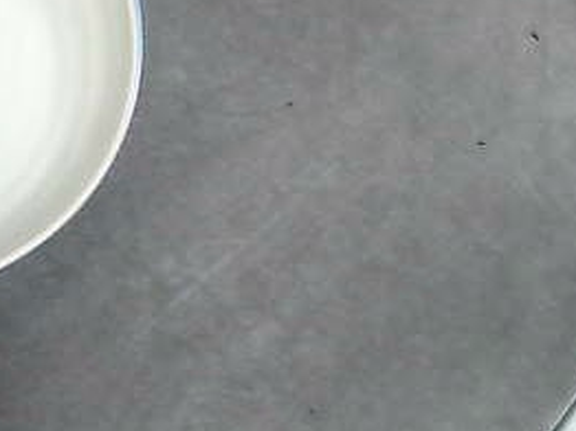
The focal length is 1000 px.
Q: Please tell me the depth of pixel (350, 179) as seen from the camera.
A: 42.7 cm
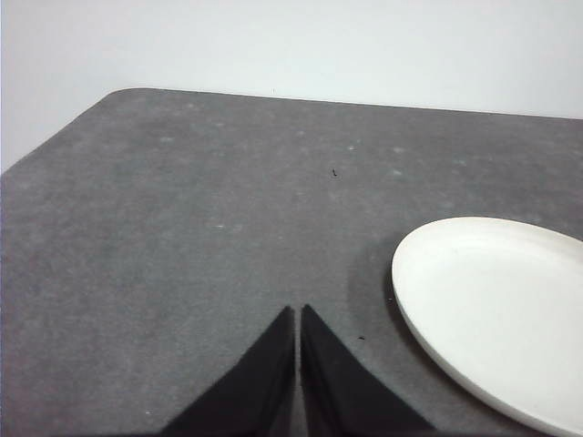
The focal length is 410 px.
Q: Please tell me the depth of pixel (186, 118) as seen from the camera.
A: 58.9 cm
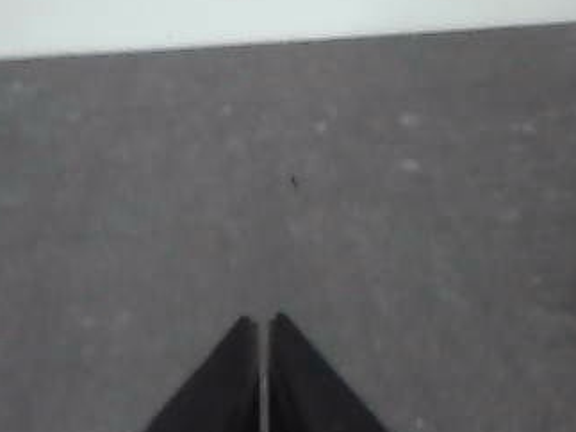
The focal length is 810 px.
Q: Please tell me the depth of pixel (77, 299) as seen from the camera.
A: 40.4 cm
